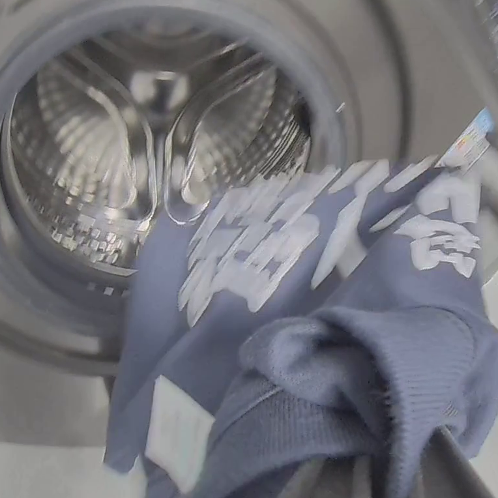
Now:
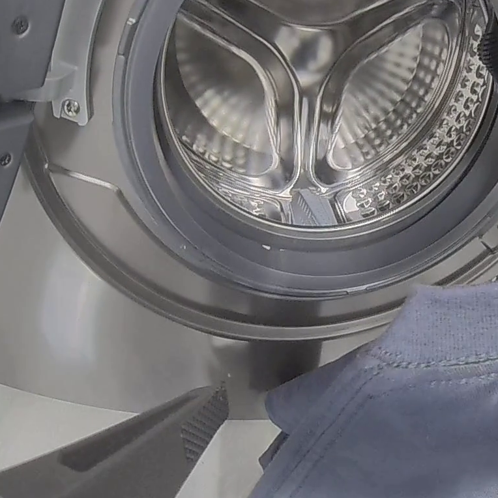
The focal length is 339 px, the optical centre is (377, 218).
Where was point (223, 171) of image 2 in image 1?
[85, 203]
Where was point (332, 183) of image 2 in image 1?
[186, 216]
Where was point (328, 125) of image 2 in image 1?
[183, 159]
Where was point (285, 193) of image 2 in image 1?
[144, 225]
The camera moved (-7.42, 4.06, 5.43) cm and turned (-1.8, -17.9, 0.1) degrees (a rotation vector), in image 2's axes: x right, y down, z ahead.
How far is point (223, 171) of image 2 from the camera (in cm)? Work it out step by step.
In image 1: (85, 203)
Lens distortion: too large to triangulate
Depth ≈ 48.1 cm
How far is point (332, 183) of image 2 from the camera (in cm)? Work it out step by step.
In image 1: (186, 216)
Lens distortion: too large to triangulate
Depth ≈ 59.1 cm
